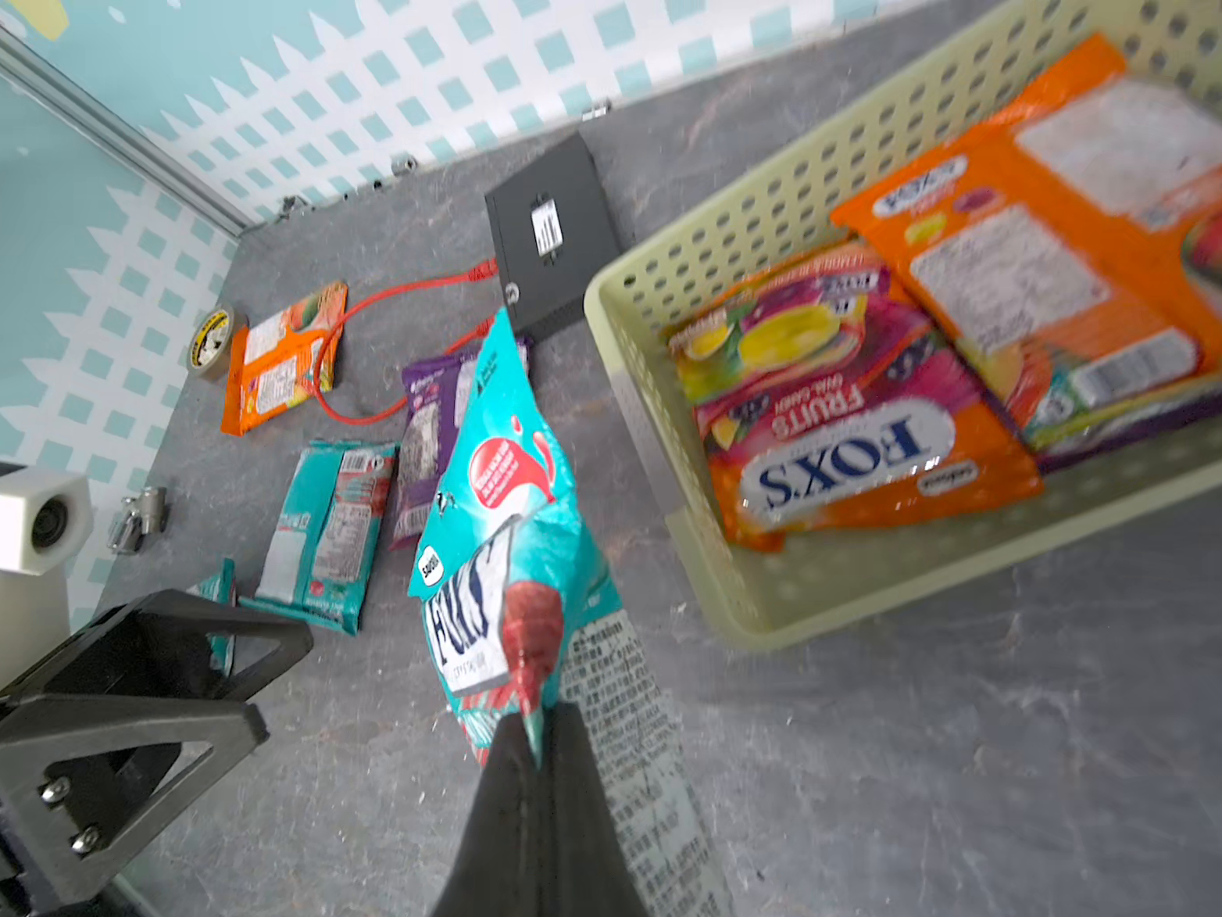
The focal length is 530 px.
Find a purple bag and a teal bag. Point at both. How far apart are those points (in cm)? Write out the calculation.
Purple bag: pixel (436, 379), depth ~ 44.7 cm
Teal bag: pixel (316, 568), depth ~ 44.9 cm
Offset across the image ~ 18.2 cm
Depth offset = 44.9 - 44.7 = 0.2 cm
Distance = sqrt(offset across the image**2 + depth offset**2) = sqrt(18.2**2 + 0.2**2) = 18.2 cm
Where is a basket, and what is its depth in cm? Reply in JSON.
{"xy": [842, 574], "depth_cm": 27.5}
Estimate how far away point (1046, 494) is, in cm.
24.8
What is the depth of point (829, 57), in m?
0.386
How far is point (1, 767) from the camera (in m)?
0.173
